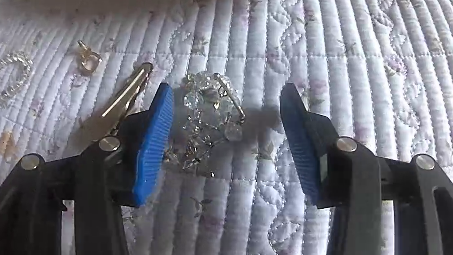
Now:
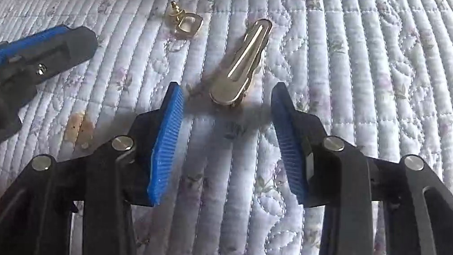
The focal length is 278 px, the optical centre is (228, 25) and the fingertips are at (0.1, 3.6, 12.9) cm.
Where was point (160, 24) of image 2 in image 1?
[72, 60]
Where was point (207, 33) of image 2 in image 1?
[103, 71]
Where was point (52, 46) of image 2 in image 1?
out of view
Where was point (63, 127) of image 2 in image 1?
out of view
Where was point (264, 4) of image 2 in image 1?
[154, 46]
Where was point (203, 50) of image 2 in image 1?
[97, 88]
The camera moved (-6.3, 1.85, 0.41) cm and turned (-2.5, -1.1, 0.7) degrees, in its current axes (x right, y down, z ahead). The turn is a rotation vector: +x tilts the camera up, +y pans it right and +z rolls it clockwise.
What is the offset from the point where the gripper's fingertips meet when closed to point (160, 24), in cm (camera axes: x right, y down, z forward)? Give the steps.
In image 1: (72, 60)
Lens distortion: too large to triangulate
Depth: about 16.9 cm
Right of the camera = (x - centre x) * depth / focal length = (160 - 228) * 16.9 / 278 = -4.1 cm
Down from the camera = (y - centre y) * depth / focal length = (24 - 25) * 16.9 / 278 = -0.1 cm
Offset = (right, down, depth) - fingertips = (-4.1, -0.1, 16.9) - (0.1, 3.6, 12.9) = (-4.2, -3.7, 4.0) cm
Between the fingers? no
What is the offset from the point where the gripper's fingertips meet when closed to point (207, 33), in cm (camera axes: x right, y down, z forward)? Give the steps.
In image 1: (103, 71)
Lens distortion: too large to triangulate
Depth: about 15.8 cm
Right of the camera = (x - centre x) * depth / focal length = (207 - 228) * 15.8 / 278 = -1.2 cm
Down from the camera = (y - centre y) * depth / focal length = (33 - 25) * 15.8 / 278 = 0.5 cm
Offset = (right, down, depth) - fingertips = (-1.2, 0.5, 15.8) - (0.1, 3.6, 12.9) = (-1.3, -3.1, 2.9) cm
Between the fingers? no
